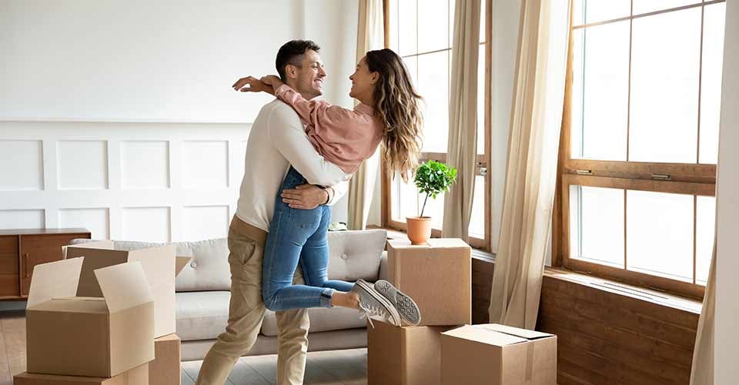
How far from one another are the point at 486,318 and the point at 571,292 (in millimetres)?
786

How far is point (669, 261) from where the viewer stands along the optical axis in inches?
146

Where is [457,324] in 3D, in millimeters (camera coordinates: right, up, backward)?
(433, -648, -3979)

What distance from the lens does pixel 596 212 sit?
4.17 meters

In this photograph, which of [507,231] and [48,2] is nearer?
[507,231]

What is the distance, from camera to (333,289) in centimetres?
306

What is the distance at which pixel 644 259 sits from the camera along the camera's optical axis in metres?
3.86

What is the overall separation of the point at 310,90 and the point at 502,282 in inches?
72.0

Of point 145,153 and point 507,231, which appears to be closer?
point 507,231

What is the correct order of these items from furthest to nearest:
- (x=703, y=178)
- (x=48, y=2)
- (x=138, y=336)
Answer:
(x=48, y=2), (x=703, y=178), (x=138, y=336)

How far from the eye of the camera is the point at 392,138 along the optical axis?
301 cm

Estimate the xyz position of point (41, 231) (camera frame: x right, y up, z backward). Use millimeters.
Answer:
(-2416, -286, -5965)

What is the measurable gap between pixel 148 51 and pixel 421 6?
2.24m

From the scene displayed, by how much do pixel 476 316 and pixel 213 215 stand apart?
9.37 ft

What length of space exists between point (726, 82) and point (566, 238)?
198 centimetres

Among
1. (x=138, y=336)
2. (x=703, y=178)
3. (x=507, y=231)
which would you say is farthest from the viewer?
(x=507, y=231)

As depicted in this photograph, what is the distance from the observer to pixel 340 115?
2.90 meters

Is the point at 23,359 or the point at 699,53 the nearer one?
the point at 699,53

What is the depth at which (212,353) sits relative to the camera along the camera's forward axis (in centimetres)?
304

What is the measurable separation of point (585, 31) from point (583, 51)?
104 mm

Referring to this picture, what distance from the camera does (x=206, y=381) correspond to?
3039mm

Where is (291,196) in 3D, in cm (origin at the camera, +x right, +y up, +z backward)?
(-28, -2, -288)

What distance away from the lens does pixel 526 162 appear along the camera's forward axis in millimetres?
4234
